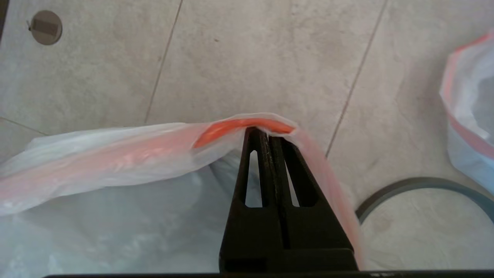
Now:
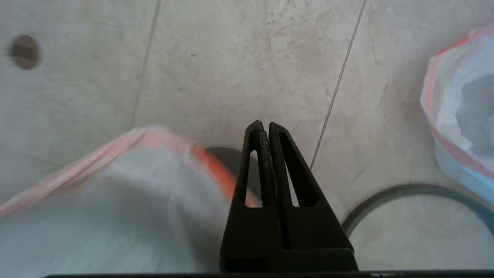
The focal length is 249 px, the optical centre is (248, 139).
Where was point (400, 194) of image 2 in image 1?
[411, 186]
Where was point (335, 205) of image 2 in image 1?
[347, 196]
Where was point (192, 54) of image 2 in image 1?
[215, 39]
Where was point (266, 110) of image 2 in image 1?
[286, 98]
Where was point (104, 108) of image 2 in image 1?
[123, 88]
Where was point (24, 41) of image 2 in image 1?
[47, 17]
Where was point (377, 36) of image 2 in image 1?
[397, 33]
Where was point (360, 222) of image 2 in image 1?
[371, 212]
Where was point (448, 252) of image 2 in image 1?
[454, 245]
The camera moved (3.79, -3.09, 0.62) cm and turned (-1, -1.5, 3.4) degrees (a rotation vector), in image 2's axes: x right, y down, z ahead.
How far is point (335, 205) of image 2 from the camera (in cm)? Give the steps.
Match in image 1: (347, 196)
Lens distortion: small
Corrected for the turn = (347, 196) rotated by (1, 1.5, -3.4) degrees = (357, 186)
Disparity in x = 357 − 335 = 22 px
Pixels from centre = 357 − 248 = 109 px
Depth = (focal length × move right − pixels from centre × move ahead) ÷ disparity = (249 × 3.79 − 109 × 0.62) ÷ 22 = (943.71 − 67.58) ÷ 22 = 876.13 ÷ 22 = 39.8 cm
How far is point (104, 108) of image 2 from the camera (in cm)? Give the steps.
Match in image 1: (123, 88)
Lens distortion: small
Corrected for the turn = (123, 88) rotated by (1, 1.5, -3.4) degrees = (128, 91)
Disparity in x = 128 − 104 = 24 px
Pixels from centre = 128 − 248 = -120 px
Depth = (focal length × move right − pixels from centre × move ahead) ÷ disparity = (249 × 3.79 − (-120) × 0.62) ÷ 24 = (943.71 − (-74.4)) ÷ 24 = 1018.11 ÷ 24 = 42.4 cm
